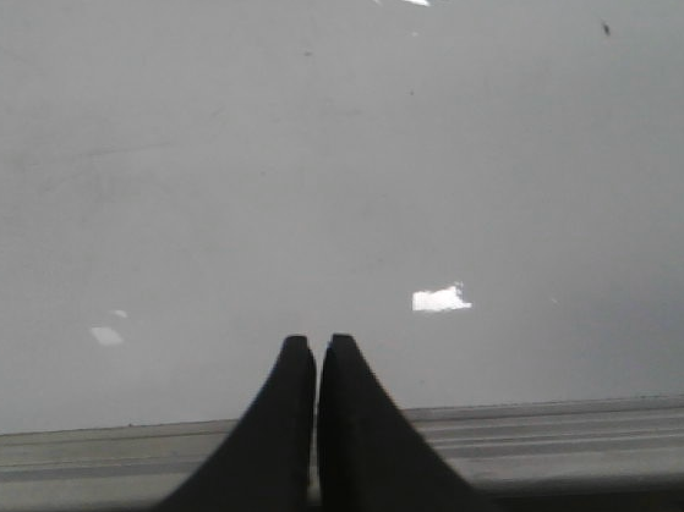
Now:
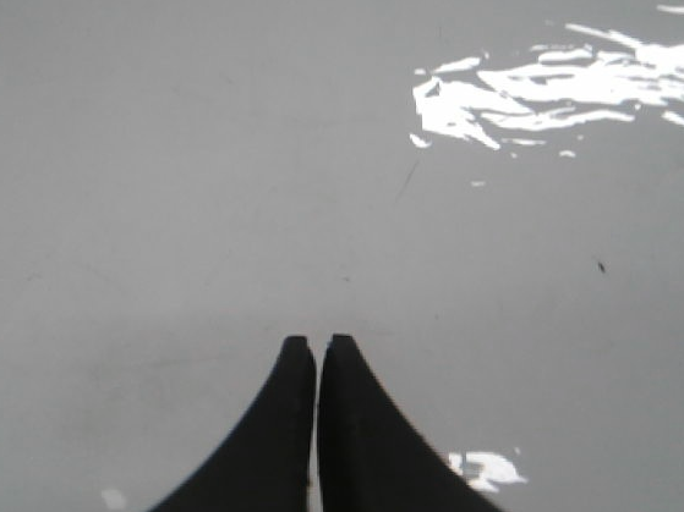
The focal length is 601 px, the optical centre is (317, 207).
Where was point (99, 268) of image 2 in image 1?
[15, 46]
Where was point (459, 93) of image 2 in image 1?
out of view
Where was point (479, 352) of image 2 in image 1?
[457, 132]
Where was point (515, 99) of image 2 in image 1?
out of view
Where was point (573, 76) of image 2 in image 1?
out of view
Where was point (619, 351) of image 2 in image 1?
[616, 126]
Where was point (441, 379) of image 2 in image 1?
[412, 163]
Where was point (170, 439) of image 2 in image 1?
[112, 232]
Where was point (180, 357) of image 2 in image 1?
[117, 146]
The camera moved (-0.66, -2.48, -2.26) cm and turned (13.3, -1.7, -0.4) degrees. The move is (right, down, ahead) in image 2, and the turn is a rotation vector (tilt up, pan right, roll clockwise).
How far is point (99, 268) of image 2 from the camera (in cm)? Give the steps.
Same point in image 1: (15, 46)
Lens distortion: small
Corrected for the turn = (15, 46) rotated by (-13.3, 1.7, 0.4) degrees = (47, 188)
Disparity in y = 188 − 268 = -80 px
Pixels from centre = 188 − 207 = -19 px
Depth = (focal length × move down − pixels from centre × move ahead) / disparity = (601 × (-2.48) − (-19) × (-2.26)) / (-80) = (-1490.48 − 42.94) / (-80) = -1533.42 / (-80) = 19.2 cm
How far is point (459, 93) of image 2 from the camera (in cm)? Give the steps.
Same point in image 1: out of view, so can't triangulate
Estimated depth ≈ 20.4 cm
